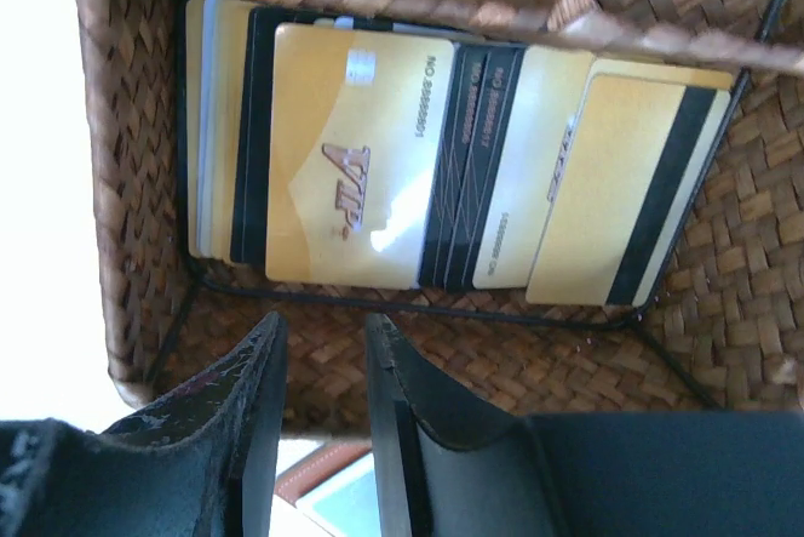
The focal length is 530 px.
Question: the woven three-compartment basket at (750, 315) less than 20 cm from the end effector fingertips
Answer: Yes.

